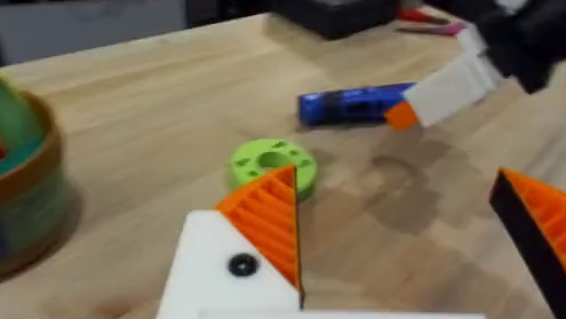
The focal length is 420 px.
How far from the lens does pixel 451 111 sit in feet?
1.093

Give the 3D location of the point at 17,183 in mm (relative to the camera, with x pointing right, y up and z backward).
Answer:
(-173, -16, -278)

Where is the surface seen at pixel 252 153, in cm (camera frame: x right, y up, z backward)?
(-3.2, 0.6, -43.8)

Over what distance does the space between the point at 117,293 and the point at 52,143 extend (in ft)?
0.399

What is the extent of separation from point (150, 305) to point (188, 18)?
9.207ft

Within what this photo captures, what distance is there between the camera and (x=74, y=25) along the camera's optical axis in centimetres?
141.3

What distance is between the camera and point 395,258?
378mm

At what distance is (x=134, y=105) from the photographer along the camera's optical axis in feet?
1.691

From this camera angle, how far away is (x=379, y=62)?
2.308 ft

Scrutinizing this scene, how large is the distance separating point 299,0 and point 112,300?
1.973ft

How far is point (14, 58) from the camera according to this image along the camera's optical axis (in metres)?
1.385

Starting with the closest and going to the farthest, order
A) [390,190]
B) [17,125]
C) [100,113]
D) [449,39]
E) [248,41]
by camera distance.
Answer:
1. [17,125]
2. [390,190]
3. [100,113]
4. [248,41]
5. [449,39]

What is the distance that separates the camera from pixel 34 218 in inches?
12.02

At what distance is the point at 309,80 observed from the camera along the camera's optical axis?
62.1 cm

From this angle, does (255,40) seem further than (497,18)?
Yes

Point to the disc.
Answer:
[272,162]

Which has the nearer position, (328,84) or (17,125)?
(17,125)

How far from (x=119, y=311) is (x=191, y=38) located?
1.581ft
